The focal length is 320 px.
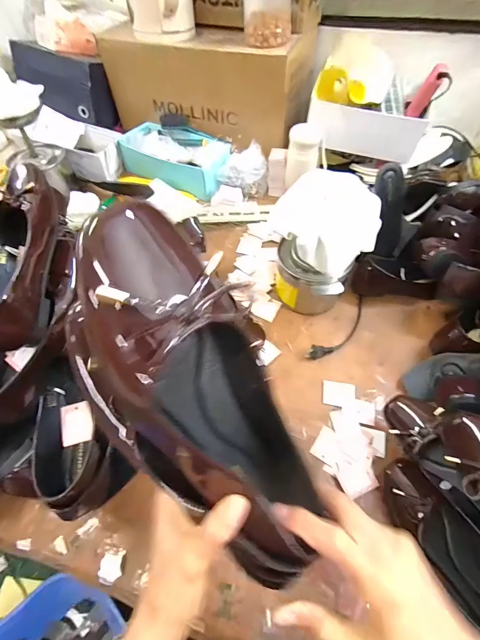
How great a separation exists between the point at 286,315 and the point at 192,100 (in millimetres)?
653

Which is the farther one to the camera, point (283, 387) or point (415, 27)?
point (415, 27)

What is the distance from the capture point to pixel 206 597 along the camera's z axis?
39.8 centimetres

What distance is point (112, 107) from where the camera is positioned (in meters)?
0.913

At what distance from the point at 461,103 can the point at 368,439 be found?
0.952 m

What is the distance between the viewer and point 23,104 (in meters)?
0.972

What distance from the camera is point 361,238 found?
484mm

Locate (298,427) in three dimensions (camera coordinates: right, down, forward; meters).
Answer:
(0.094, 0.172, 0.510)

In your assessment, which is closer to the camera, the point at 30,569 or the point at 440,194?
the point at 440,194

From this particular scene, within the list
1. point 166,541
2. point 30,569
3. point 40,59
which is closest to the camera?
point 166,541

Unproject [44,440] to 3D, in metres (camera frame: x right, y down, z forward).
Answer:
(-0.237, 0.145, 0.386)

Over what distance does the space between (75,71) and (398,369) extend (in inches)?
44.81

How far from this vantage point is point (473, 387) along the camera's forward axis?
1.607ft

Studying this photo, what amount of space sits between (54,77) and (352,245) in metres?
0.984

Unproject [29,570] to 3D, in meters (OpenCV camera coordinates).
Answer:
(-0.661, 0.784, 1.000)

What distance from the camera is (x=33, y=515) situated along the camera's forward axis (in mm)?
460

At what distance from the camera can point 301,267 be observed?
1.944ft

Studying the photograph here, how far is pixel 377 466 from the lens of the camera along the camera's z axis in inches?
18.55

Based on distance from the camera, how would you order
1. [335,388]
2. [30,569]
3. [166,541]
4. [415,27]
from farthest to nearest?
1. [30,569]
2. [415,27]
3. [335,388]
4. [166,541]

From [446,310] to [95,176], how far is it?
0.913 metres

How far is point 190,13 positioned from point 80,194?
0.493m

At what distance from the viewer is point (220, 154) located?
0.830 m

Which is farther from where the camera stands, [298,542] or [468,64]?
[468,64]
